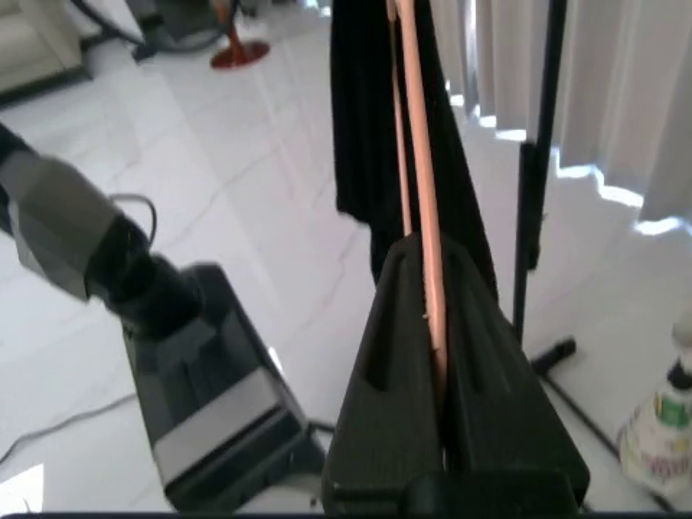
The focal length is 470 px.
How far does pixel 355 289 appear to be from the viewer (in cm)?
157.7

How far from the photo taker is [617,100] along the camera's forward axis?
1376 millimetres

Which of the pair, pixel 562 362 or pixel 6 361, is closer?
pixel 562 362

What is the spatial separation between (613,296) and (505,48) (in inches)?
38.60

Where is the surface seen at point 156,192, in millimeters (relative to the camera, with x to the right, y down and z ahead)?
(-879, -312, 2247)

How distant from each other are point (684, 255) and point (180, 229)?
185.4 centimetres

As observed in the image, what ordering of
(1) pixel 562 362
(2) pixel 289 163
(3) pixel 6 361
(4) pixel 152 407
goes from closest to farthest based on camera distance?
(4) pixel 152 407
(1) pixel 562 362
(3) pixel 6 361
(2) pixel 289 163

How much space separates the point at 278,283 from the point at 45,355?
780 millimetres

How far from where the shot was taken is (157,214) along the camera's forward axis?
2125mm

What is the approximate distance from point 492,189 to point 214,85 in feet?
6.21

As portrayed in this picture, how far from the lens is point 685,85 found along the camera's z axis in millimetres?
1112

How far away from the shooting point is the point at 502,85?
1.81 metres

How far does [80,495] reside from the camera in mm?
1219

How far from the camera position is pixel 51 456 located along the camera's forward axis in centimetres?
132.7

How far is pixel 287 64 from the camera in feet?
9.13

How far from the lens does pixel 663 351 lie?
1178 millimetres

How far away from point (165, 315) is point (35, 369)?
1.30 m

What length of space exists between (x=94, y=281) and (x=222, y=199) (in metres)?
1.64

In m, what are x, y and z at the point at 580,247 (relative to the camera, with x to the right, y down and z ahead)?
(0.765, -0.040, 1.468)

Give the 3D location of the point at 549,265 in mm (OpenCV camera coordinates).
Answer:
(656, 21, 1454)

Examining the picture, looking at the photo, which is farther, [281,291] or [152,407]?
[281,291]

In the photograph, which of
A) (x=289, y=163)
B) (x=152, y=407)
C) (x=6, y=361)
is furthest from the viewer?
(x=289, y=163)
